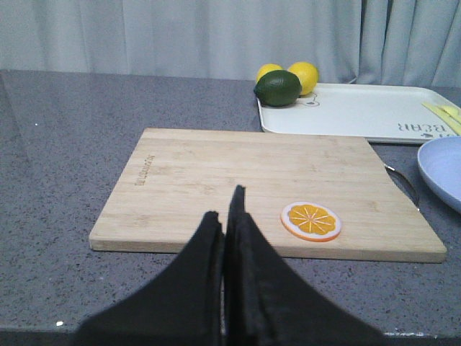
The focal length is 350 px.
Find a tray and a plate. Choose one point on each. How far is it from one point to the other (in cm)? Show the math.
Tray: at (379, 113), depth: about 66.1 cm
Plate: at (439, 155), depth: about 50.1 cm
Difference in the image plane: about 8.0 cm
Depth difference = 66.1 - 50.1 = 16.0 cm
Straight-line distance = sqrt(difference in the image plane^2 + depth difference^2) = sqrt(8.0^2 + 16.0^2) = 17.9 cm
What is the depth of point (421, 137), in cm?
55.5
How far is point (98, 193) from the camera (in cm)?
40.9
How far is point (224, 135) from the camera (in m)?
0.52
